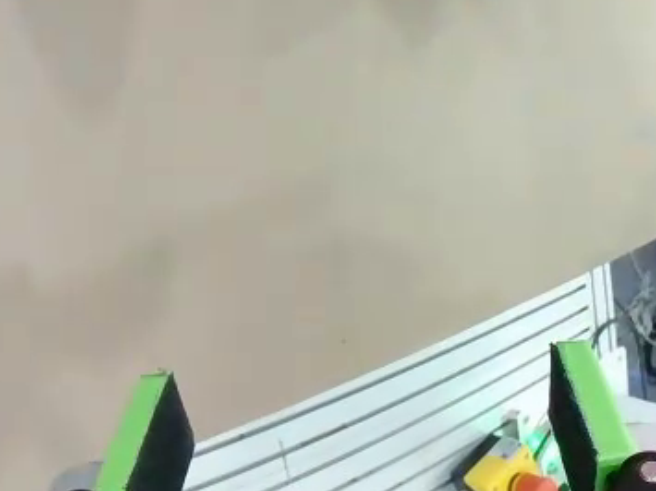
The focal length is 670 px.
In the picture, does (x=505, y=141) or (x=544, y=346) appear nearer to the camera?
(x=505, y=141)

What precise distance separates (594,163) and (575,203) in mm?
51

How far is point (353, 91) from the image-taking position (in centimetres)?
45.1

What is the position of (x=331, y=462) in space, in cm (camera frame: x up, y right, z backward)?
(-20.8, 0.2, -62.3)

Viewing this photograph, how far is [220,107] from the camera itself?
0.40m

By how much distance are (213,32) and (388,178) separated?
0.529 ft

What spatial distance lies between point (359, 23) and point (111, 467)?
39.5 centimetres

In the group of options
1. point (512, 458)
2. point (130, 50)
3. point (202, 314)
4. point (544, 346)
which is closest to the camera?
point (130, 50)

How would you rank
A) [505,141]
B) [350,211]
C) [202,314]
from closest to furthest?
1. [202,314]
2. [350,211]
3. [505,141]

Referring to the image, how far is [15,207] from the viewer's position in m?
0.33

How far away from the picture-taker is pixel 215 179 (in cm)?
39.7

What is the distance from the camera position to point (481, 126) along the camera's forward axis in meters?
0.52

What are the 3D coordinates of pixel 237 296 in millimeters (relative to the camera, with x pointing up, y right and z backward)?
(-31, -55, -408)

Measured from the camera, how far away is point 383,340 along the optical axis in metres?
0.47

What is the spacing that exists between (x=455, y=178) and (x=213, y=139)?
0.660 feet

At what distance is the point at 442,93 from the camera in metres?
0.50

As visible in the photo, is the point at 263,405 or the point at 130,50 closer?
the point at 130,50

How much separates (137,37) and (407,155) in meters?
0.21

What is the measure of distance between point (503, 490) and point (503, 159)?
365 mm

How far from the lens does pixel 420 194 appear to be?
0.49 m

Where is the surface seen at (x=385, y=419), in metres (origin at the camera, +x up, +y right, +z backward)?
(-0.175, 0.056, -0.658)

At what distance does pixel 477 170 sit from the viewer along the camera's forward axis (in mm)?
521
